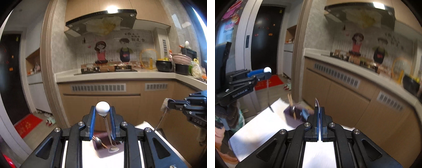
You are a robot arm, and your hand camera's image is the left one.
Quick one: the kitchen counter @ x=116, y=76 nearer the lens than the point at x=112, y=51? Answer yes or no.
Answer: Yes.
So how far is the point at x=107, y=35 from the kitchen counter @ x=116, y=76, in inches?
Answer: Around 34.6 in.
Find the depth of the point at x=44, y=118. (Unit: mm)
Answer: Around 1333 mm.
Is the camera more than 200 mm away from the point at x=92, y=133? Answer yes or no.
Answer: No.
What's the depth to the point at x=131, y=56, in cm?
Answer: Around 114.8 cm.
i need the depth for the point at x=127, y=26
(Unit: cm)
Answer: Around 92.5 cm.
